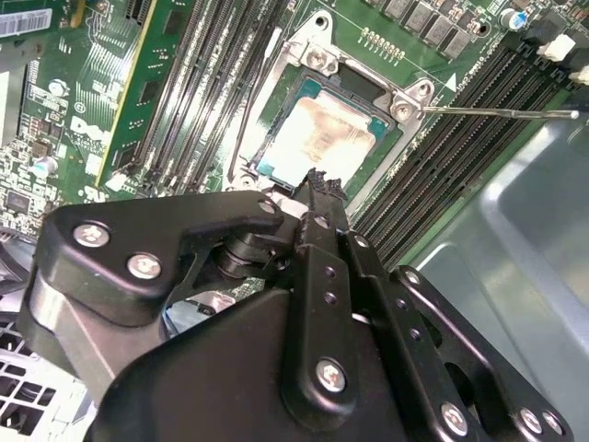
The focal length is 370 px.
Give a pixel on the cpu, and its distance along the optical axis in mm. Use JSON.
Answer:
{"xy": [324, 136], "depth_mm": 174}

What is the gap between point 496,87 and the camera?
16.7 cm

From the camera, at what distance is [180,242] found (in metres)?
0.082

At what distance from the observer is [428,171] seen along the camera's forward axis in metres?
0.188

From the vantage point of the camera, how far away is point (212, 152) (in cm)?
18.5

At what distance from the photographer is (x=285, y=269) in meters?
0.112

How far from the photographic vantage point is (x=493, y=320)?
0.529 ft

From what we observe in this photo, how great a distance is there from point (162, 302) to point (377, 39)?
14.1cm

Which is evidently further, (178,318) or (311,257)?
(178,318)

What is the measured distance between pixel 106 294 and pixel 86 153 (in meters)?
0.151

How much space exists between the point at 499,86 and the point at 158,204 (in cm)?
15.7

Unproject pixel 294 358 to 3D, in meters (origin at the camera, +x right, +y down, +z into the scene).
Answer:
(0.000, 0.024, 0.064)

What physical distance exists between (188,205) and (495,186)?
6.60 inches

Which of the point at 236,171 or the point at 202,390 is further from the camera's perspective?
the point at 236,171

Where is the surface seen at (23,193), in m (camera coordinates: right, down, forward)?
(-0.150, -0.014, 0.201)

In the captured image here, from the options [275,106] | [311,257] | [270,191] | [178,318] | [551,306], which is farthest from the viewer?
[178,318]

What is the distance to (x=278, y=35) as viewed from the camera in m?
0.155

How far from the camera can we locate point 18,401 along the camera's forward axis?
0.701ft
